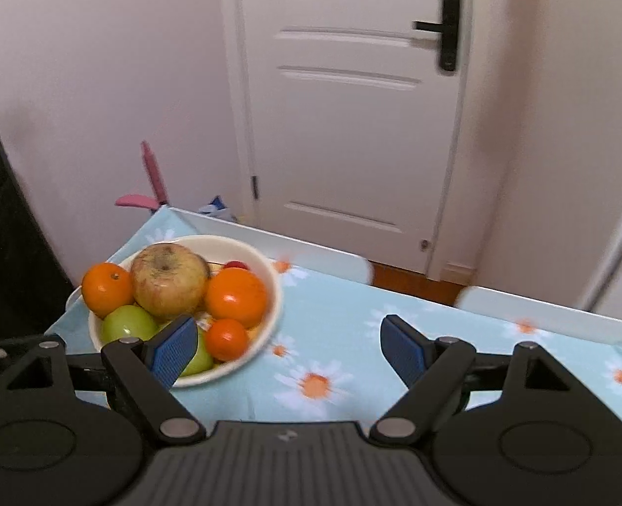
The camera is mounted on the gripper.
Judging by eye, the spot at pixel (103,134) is 32 inches from the camera.
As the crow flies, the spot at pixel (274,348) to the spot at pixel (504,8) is 42 inches.
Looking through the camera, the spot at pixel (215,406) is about 12 inches away.
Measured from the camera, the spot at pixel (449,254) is 54 inches away.
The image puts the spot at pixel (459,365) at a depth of 3 inches.
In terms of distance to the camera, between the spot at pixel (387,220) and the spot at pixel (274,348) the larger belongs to the spot at pixel (387,220).
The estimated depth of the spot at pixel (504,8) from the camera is 30 inches.
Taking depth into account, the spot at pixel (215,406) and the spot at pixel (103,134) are 32 inches apart.
